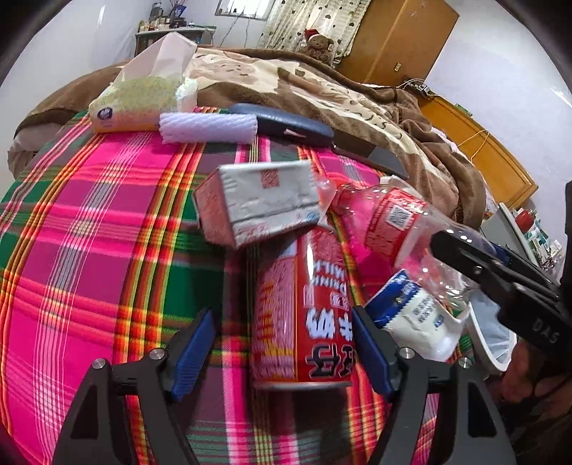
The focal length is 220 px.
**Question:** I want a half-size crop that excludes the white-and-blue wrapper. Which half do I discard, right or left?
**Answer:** right

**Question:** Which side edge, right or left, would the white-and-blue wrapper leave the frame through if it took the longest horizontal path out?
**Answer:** left

